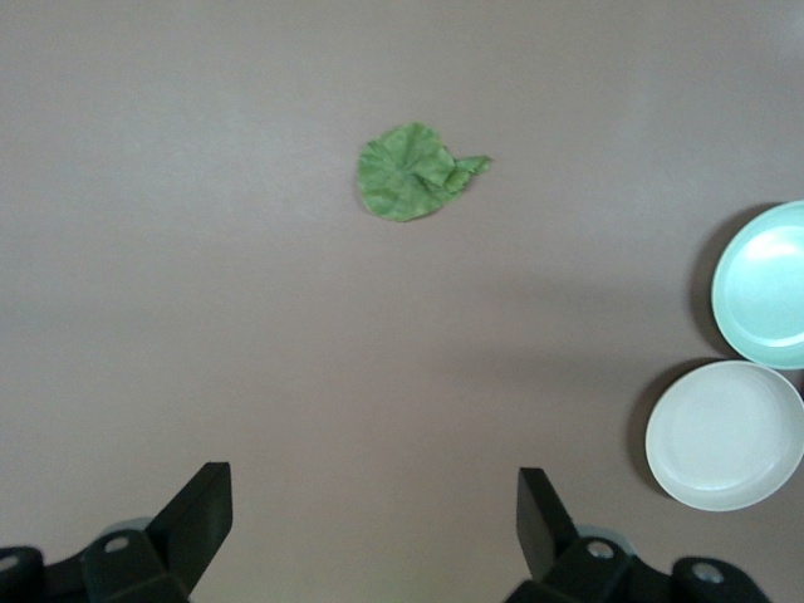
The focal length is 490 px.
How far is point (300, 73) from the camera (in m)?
0.554
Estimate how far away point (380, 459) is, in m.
0.634
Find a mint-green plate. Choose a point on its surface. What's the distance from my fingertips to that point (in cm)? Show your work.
Where the fingertips would meet: pixel (375, 490), depth ≈ 16.4 cm
Mint-green plate: pixel (758, 285), depth ≈ 58.1 cm
Ahead = object depth - fingertip depth = 58.1 - 16.4 = 41.7 cm
Right of the fingertips ≈ 43.4 cm
Down from the fingertips ≈ -8.8 cm
Straight-line distance = sqrt(ahead^2 + right^2 + down^2) = sqrt(41.7^2 + 43.4^2 + (-8.8)^2) = 60.8 cm
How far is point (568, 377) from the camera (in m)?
0.612
